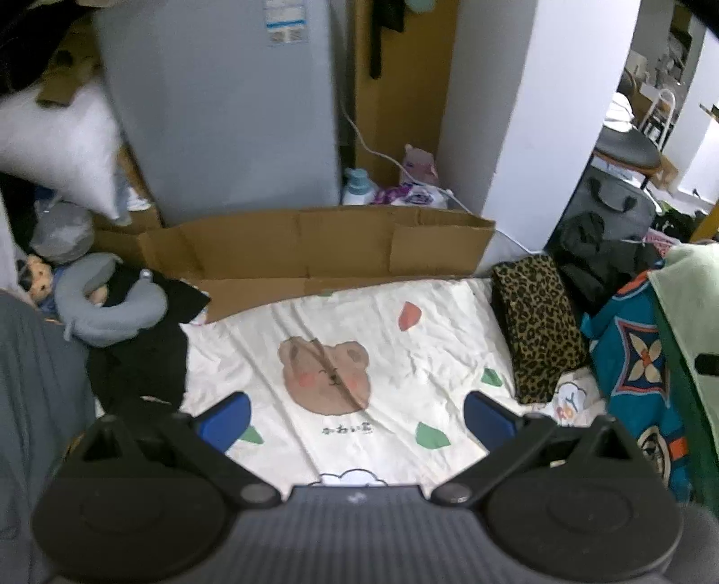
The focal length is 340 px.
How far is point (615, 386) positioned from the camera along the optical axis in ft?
1.92

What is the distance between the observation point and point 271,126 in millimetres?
565

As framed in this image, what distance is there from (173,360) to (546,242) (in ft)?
3.20

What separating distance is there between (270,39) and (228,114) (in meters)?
0.17

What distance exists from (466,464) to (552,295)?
1.474 ft

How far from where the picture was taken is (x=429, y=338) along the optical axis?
0.77 meters

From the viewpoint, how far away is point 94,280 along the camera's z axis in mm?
638

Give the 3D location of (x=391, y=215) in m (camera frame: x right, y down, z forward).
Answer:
(0.073, -0.216, 0.702)

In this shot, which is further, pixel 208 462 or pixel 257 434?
pixel 257 434

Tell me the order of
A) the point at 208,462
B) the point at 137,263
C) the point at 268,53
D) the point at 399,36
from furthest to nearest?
1. the point at 137,263
2. the point at 399,36
3. the point at 268,53
4. the point at 208,462

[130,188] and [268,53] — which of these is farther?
[130,188]

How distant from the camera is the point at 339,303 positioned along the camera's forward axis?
814 mm

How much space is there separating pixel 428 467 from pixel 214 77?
2.783 feet

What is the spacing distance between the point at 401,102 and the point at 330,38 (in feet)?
1.16

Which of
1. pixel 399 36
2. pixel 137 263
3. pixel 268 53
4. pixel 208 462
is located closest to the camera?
pixel 208 462

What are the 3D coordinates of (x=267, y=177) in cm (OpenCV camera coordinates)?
(-19.8, -30.1, 66.9)

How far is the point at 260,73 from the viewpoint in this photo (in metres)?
0.46

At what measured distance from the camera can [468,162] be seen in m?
0.70

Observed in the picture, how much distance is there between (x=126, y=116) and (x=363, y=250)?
2.090 ft

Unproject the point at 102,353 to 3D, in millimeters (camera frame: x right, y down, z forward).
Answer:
(-583, 89, 592)

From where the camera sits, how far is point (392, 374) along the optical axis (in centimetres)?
71.1

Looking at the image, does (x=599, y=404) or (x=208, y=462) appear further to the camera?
(x=599, y=404)

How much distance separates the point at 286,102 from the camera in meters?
0.53
